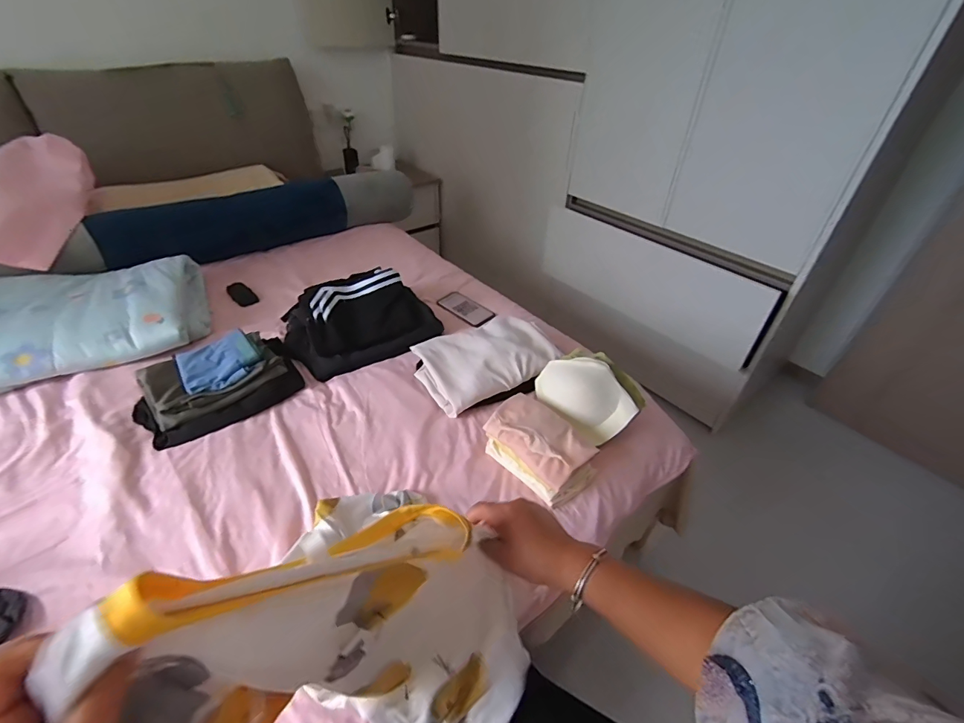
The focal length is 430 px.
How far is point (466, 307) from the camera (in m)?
1.16
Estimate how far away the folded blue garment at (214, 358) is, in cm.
87.2
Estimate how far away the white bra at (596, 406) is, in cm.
82.9
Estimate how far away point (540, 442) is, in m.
0.74
